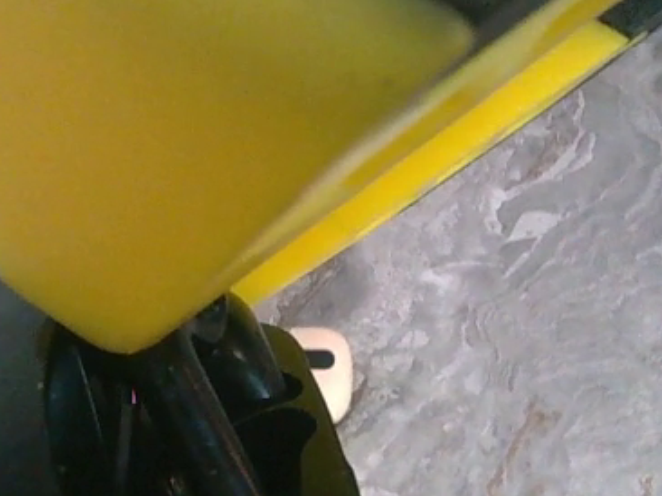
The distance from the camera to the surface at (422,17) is 3.1 cm.
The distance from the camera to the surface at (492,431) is 31.8 cm.
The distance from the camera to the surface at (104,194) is 4.3 cm.
